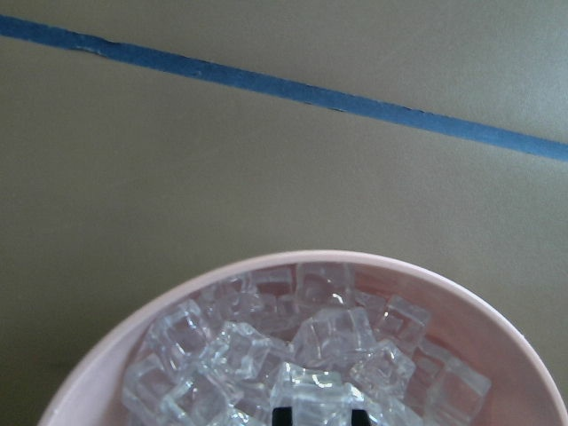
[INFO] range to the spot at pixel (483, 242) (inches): 9.7
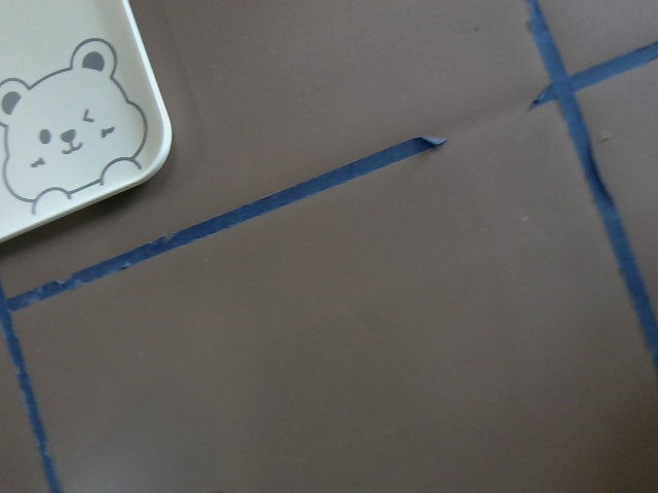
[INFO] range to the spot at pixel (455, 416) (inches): 11.4
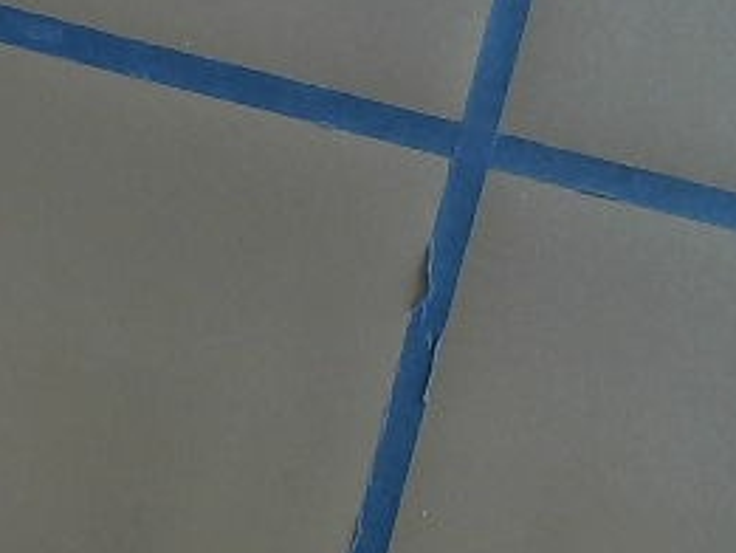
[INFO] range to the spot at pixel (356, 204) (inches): 14.2
